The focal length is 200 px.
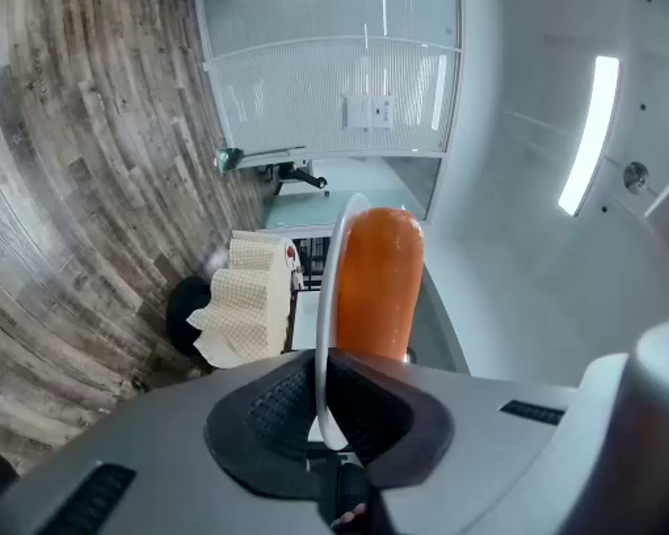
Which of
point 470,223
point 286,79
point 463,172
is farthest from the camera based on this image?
point 470,223

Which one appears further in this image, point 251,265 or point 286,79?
point 286,79

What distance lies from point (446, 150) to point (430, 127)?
0.990 ft

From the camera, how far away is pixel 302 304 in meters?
1.11

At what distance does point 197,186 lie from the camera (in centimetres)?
121.1

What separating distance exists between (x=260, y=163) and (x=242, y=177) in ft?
1.24

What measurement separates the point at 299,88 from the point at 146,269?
1766 millimetres

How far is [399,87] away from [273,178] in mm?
2378

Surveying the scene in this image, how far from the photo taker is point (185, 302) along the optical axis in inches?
40.13

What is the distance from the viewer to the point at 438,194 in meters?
2.10

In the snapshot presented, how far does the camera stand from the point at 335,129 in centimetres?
158.5

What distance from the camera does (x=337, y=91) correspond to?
133.1cm

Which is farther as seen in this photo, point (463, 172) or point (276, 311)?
point (463, 172)

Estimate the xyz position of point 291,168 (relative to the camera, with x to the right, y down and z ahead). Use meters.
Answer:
(-0.636, -1.489, 2.718)

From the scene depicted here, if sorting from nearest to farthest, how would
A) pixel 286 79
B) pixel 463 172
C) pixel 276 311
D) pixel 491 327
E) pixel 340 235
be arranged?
pixel 340 235 → pixel 276 311 → pixel 286 79 → pixel 491 327 → pixel 463 172

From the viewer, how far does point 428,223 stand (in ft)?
7.82

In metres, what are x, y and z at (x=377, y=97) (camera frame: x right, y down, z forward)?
(0.394, -1.488, 1.381)

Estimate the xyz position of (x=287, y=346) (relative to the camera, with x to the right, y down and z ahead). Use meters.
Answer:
(-0.223, 0.389, 0.919)

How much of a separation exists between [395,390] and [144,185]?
4.279ft

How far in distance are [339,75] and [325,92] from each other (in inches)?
7.31

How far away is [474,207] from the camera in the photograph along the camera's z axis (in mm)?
2192

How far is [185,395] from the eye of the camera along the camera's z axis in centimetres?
5.6

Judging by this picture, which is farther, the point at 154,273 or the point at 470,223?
the point at 470,223
